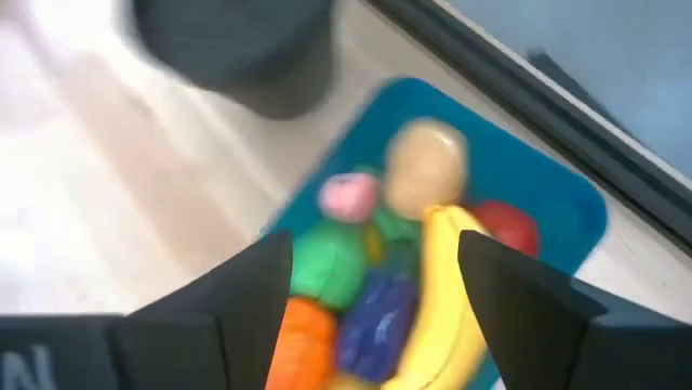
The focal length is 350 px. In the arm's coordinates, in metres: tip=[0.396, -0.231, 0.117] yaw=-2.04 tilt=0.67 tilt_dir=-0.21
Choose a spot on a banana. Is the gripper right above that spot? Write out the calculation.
Banana: at (449, 298)
Going straight down, the gripper lands at: (395, 270)
Gap right in the image ≈ 0.025 m
Gap up in the image ≈ -0.014 m
Image right, in the arm's axes = (cos(yaw), sin(yaw)) = (cos(-2.04), sin(-2.04)) = (-0.452, -0.892)
Image up, in the arm's axes = (-sin(yaw), cos(yaw)) = (0.892, -0.452)
Move = gap right × image right + gap up × image up = 0.025 × (-0.452, -0.892) + (-0.014) × (0.892, -0.452) = (-0.024, -0.016) m
New position = tip + move = (0.396, -0.231) + (-0.024, -0.016) = (0.372, -0.247) m
Length of the move = √((-0.024)² + (-0.016)²) = 0.029 m
Lined up (within 0.02 m)? 0.029 ≥ 0.02, so no
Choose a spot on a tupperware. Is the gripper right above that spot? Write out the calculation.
Tupperware: at (562, 211)
Going straight down, the gripper lands at: (395, 270)
Gap right in the image ≈ 0.085 m
Gap up in the image ≈ 0.027 m
Image right, in the arm's axes = (cos(yaw), sin(yaw)) = (cos(-2.04), sin(-2.04)) = (-0.452, -0.892)
Image up, in the arm's axes = (-sin(yaw), cos(yaw)) = (0.892, -0.452)
Move = gap right × image right + gap up × image up = 0.085 × (-0.452, -0.892) + 0.027 × (0.892, -0.452) = (-0.014, -0.088) m
New position = tip + move = (0.396, -0.231) + (-0.014, -0.088) = (0.382, -0.319) m
Length of the move = √((-0.014)² + (-0.088)²) = 0.089 m
Lined up (within 0.02 m)? 0.089 ≥ 0.02, so no
